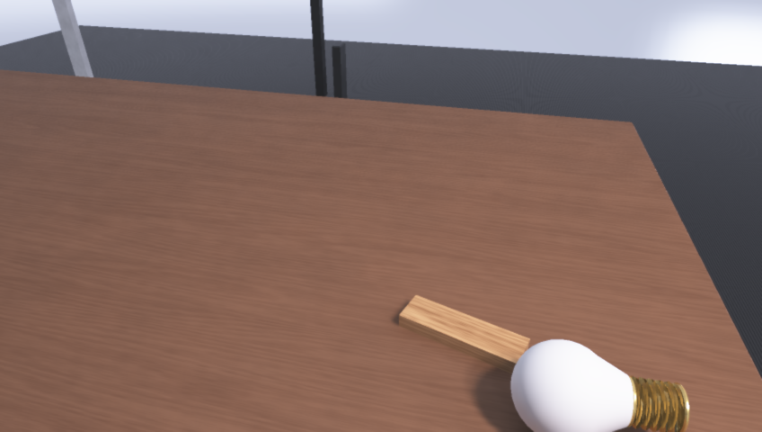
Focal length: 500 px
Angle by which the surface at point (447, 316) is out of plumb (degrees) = 90
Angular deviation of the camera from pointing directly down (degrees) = 59
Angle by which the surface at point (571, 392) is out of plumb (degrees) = 47
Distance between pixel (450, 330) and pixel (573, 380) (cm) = 9
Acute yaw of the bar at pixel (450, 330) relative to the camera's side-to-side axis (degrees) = 31
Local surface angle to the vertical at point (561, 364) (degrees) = 72
